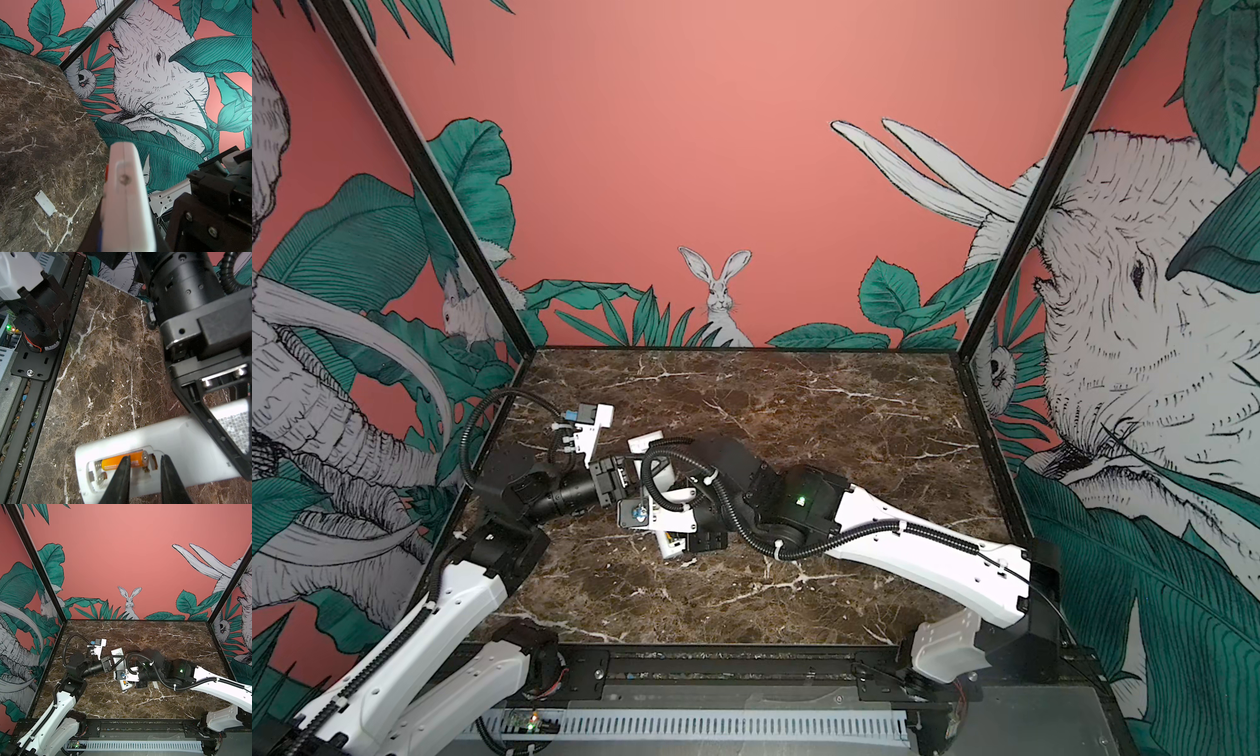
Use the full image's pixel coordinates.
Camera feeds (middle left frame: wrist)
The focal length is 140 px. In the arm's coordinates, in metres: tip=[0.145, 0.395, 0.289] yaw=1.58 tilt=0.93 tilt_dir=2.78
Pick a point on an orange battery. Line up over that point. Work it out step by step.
Orange battery: at (113, 462)
Spot straight below the gripper: (133, 460)
Error right in the picture ≈ -0.011 m
Error up in the picture ≈ -0.002 m
Picture right, in the arm's axes = (cos(yaw), sin(yaw)) = (cos(1.58), sin(1.58)) = (-0.009, 1.000)
Picture up, in the arm's axes = (-sin(yaw), cos(yaw)) = (-1.000, -0.009)
Move = error right * picture right + error up * picture up = -0.011 * (-0.009, 1.000) + (-0.002) * (-1.000, -0.009) = (0.002, -0.011) m
Goal = tip + move = (0.145, 0.395) + (0.002, -0.011) = (0.147, 0.384) m
Length of the move = sqrt(0.002^2 + (-0.011)^2) = 0.011 m
Lined up to begin with (within 0.02 m)? 0.011 < 0.02, so yes
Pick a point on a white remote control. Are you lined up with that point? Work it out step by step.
White remote control: at (185, 439)
Spot straight below the gripper: (133, 460)
Error right in the picture ≈ 0.034 m
Error up in the picture ≈ 0.014 m
Picture right, in the arm's axes = (cos(yaw), sin(yaw)) = (cos(1.58), sin(1.58)) = (-0.009, 1.000)
Picture up, in the arm's axes = (-sin(yaw), cos(yaw)) = (-1.000, -0.009)
Move = error right * picture right + error up * picture up = 0.034 * (-0.009, 1.000) + 0.014 * (-1.000, -0.009) = (-0.014, 0.034) m
Goal = tip + move = (0.145, 0.395) + (-0.014, 0.034) = (0.131, 0.429) m
Length of the move = sqrt((-0.014)^2 + 0.034^2) = 0.037 m
Lined up (within 0.02 m)? 0.037 >= 0.02, so no
